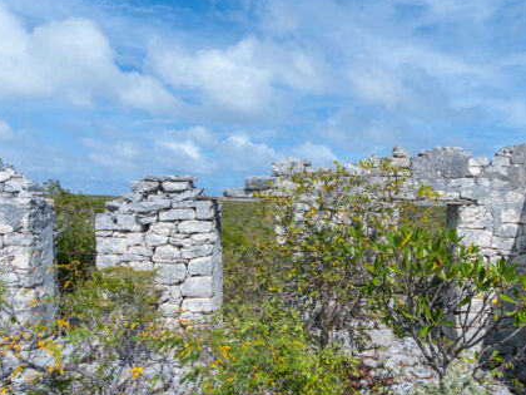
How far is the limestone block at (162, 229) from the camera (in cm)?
537.5
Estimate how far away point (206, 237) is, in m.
5.406
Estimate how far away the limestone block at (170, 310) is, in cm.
539.8
